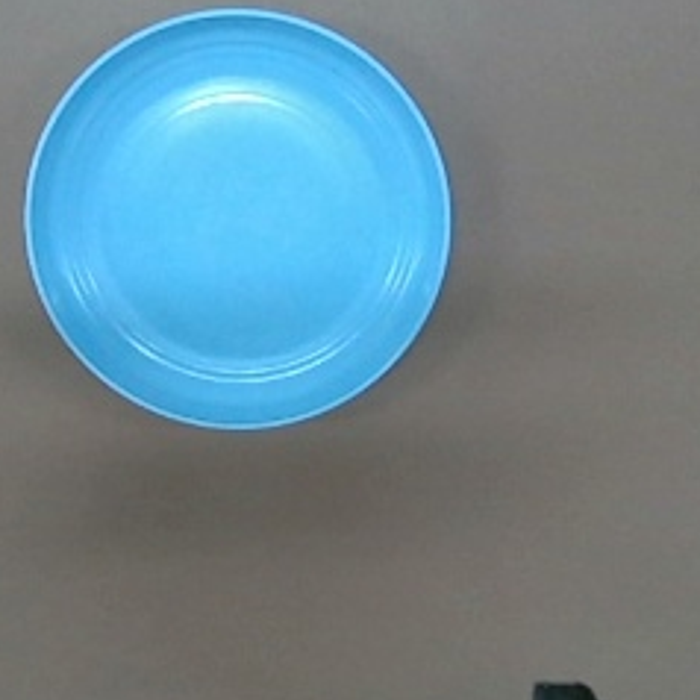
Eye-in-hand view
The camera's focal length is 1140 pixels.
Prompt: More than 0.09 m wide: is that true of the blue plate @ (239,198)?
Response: Yes

